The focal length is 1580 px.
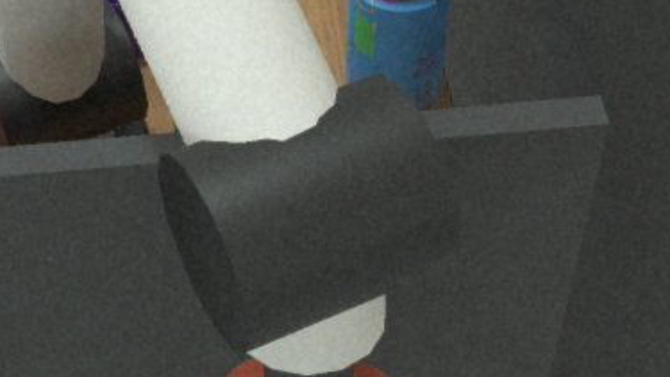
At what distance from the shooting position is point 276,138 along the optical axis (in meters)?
0.694

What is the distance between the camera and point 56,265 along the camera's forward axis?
89.1cm

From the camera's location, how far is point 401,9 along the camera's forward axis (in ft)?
3.781

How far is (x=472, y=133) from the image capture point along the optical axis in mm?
848

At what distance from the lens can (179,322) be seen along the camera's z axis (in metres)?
0.951

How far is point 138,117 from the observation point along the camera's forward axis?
1133 millimetres

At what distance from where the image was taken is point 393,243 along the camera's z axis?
2.289 feet

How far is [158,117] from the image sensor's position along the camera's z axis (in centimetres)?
124.5
